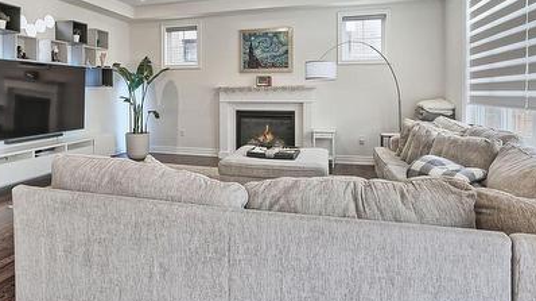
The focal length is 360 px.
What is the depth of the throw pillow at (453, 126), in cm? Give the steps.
Endpoints: (434, 119), (465, 129)
Actual size ≈ 35.7 cm
Size in pixels = √((465 - 434)² + (129 - 119)²) = 33 px
Depth = focal length × actual size / size in pixels = 360 × 35.7 / 33 = 389.5 cm
